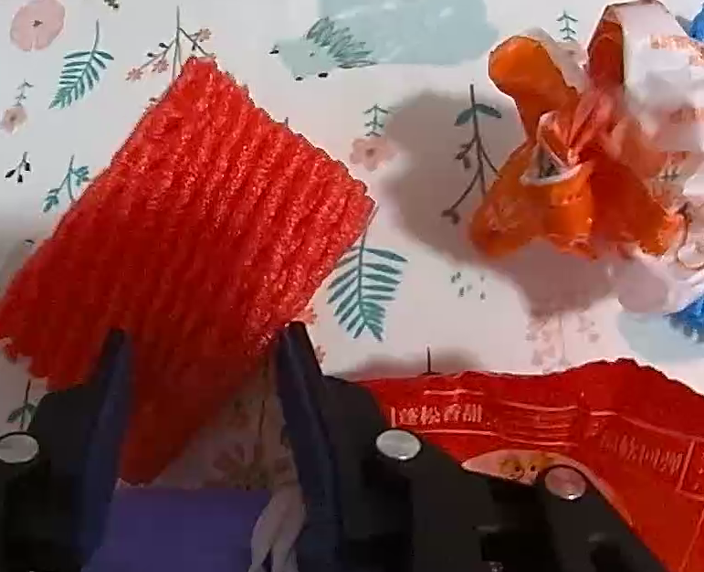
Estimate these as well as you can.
The orange-and-white bag at column 615, row 149 appears at a camera distance of 89 mm.
The range from the camera to the purple bag at column 186, row 551 is 95 mm.
The spot at pixel column 604, row 38 appears at a camera distance of 88 mm.
The front-to-back separation from the spot at pixel column 116, row 397 back to the spot at pixel column 421, row 170 is 47 mm.
The 3D distance between the spot at pixel column 293, row 378 and the orange-and-white bag at column 615, row 149 comes to 71 mm.
The direct distance between the purple bag at column 186, row 551 and the spot at pixel column 168, row 502 works out to 14 mm.
The spot at pixel column 626, row 248 is at a depth of 100 mm.
